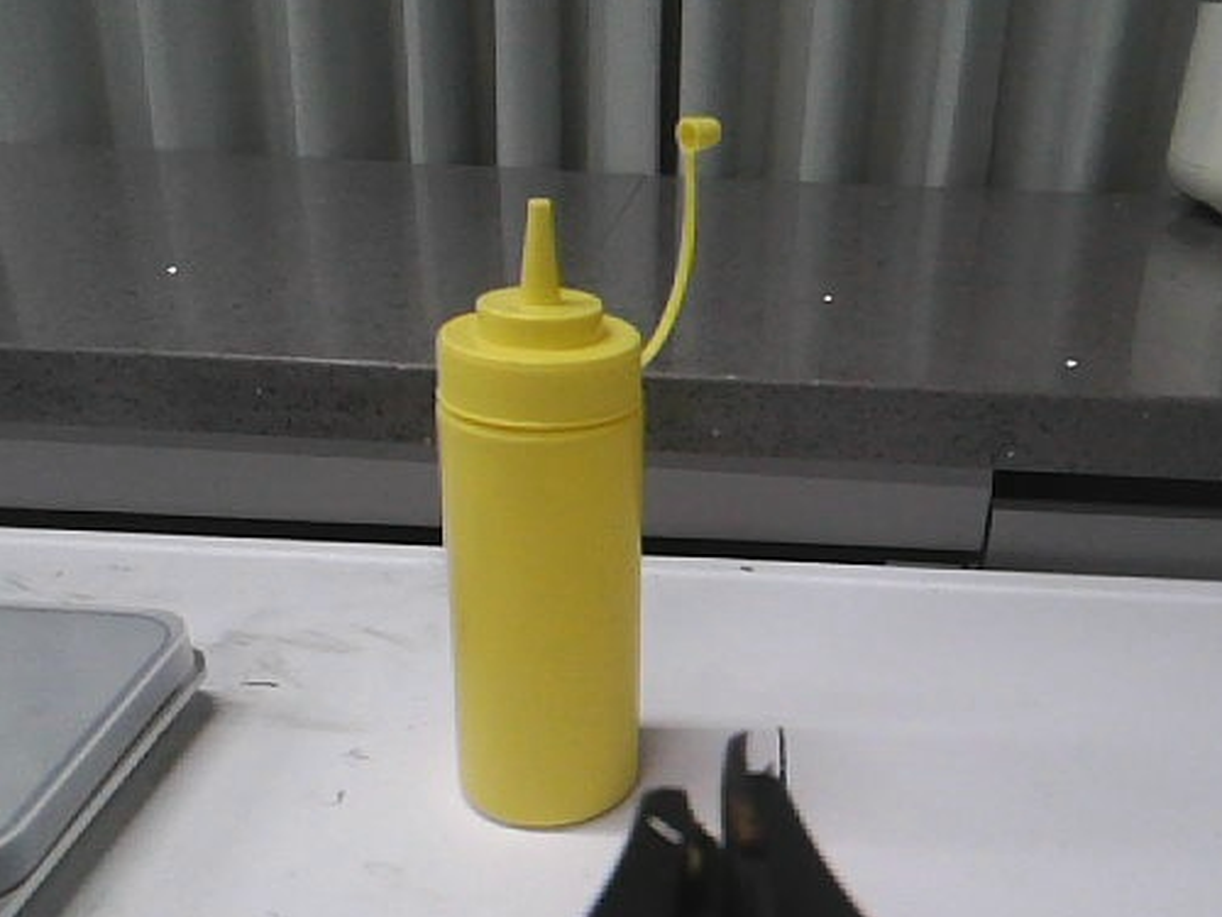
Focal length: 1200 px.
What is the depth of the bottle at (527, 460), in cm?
35.9
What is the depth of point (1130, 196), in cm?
111.1
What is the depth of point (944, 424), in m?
0.563
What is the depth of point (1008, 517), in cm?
59.2
